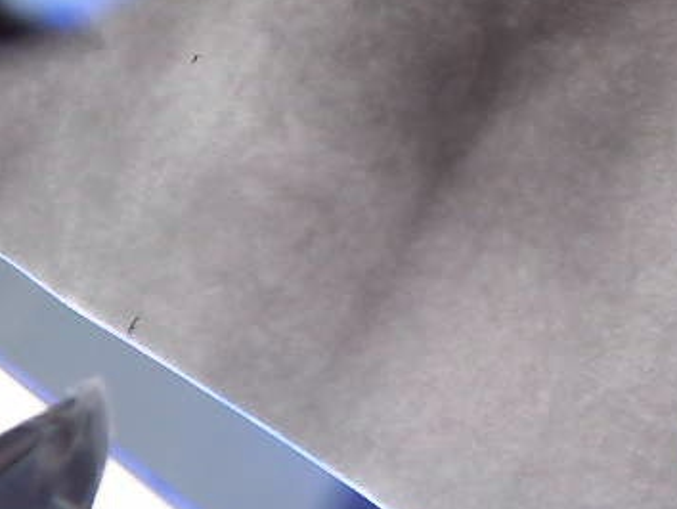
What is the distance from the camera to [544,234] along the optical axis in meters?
0.36

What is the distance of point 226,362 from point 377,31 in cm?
18.4

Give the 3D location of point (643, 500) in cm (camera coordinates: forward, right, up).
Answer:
(30.6, 11.0, -8.9)

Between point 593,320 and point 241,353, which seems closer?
point 593,320

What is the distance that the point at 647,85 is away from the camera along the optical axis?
0.36 metres

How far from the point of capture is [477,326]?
361 millimetres

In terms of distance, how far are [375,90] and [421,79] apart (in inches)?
0.98

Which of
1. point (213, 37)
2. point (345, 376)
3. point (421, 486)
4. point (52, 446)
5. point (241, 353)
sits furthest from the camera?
point (213, 37)

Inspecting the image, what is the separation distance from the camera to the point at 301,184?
43.3cm

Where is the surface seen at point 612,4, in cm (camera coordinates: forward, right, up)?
(38.2, 12.4, 11.3)

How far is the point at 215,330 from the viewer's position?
42.7cm

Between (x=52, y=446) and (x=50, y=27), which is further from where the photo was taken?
(x=50, y=27)

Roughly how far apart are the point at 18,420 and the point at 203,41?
23.0 centimetres

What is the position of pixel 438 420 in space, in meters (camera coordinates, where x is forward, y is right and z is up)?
(0.355, 0.042, -0.069)

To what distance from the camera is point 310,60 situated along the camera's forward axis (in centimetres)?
45.9

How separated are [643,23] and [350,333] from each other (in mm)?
190

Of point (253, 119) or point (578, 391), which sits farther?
point (253, 119)

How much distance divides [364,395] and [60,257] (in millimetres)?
213

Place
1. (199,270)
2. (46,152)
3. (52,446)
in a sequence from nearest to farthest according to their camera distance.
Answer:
(52,446)
(199,270)
(46,152)

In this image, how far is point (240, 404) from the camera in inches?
15.93

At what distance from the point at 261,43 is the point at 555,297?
231mm

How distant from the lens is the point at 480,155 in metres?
0.39

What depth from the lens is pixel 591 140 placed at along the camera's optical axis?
36.4 cm
